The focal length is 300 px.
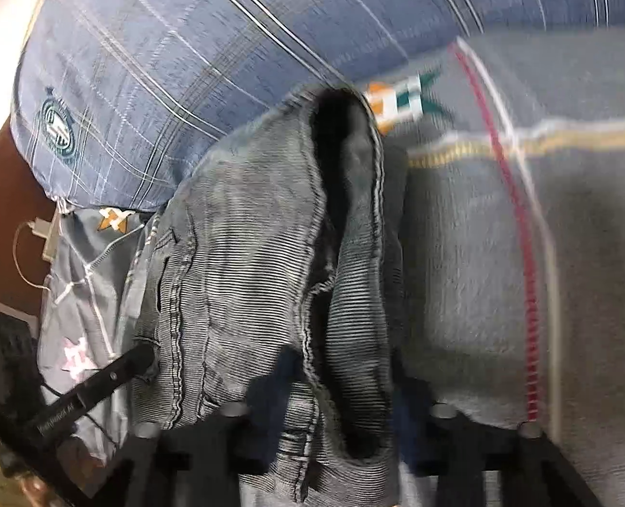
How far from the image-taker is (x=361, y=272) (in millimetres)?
109

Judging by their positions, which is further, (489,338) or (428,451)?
(489,338)

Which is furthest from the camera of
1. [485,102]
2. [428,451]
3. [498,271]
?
[485,102]

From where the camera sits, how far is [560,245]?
110 millimetres

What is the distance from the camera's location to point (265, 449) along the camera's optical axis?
0.065 meters

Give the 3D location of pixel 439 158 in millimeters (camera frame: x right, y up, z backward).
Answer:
(79, 61, -168)

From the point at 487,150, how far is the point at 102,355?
1.883 feet

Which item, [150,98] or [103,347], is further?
[103,347]

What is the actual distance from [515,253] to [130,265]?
1.783 feet

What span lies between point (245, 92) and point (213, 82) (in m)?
0.039

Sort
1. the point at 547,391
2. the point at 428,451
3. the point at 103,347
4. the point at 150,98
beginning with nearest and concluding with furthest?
the point at 428,451 < the point at 547,391 < the point at 150,98 < the point at 103,347

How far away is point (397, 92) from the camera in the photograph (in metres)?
0.205

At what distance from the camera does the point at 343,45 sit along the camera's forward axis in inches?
8.91

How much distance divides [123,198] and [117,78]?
241 mm

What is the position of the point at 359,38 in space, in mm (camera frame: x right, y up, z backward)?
(38, 200, -217)

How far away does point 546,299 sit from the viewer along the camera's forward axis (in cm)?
10.8

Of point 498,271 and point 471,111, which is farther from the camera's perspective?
point 471,111

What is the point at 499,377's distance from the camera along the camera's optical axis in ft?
0.361

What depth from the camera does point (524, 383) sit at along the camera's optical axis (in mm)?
102

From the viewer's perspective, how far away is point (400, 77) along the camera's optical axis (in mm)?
211

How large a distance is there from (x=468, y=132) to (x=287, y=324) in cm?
16.3

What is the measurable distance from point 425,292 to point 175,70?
1.098ft

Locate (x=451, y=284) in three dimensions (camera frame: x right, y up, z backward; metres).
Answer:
(0.071, -0.015, -0.139)
